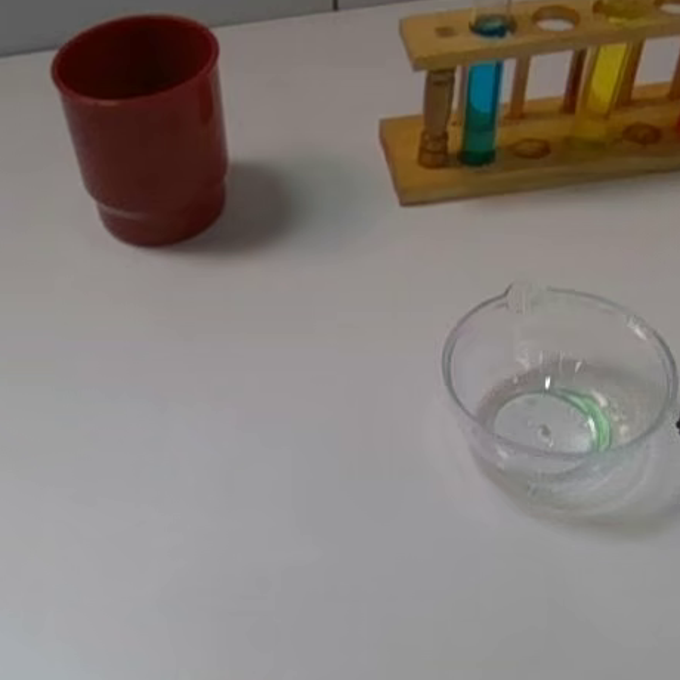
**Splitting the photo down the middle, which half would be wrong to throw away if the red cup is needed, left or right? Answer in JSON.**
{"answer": "left"}

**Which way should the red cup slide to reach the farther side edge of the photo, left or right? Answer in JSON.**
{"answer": "right"}

